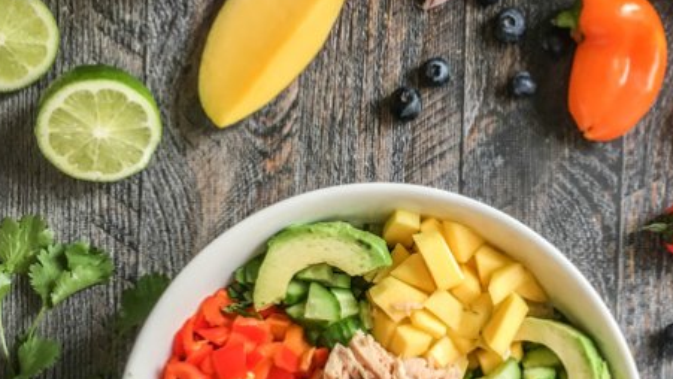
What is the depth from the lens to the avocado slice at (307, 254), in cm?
61.2
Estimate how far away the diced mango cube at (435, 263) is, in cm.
61.8
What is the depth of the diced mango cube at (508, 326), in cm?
61.8
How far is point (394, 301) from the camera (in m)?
0.621
